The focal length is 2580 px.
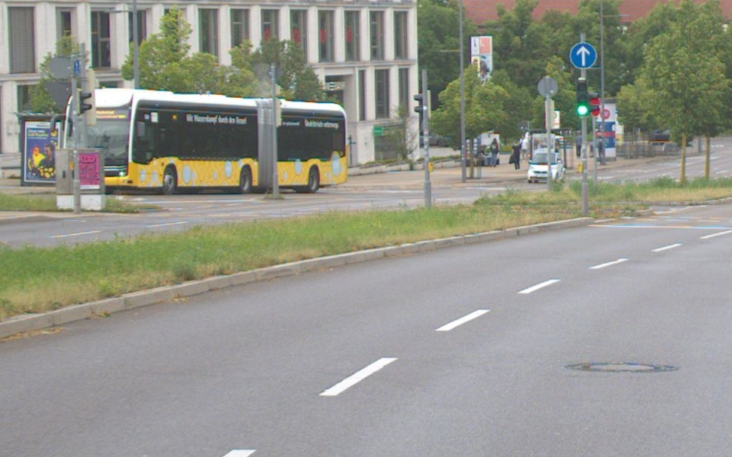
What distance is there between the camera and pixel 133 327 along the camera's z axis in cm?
2284

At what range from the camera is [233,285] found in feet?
91.5

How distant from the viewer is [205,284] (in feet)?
89.3

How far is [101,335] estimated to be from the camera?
2159 centimetres

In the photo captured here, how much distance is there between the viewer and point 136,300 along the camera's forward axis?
961 inches

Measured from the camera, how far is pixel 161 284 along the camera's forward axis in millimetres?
26360

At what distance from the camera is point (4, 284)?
25568mm
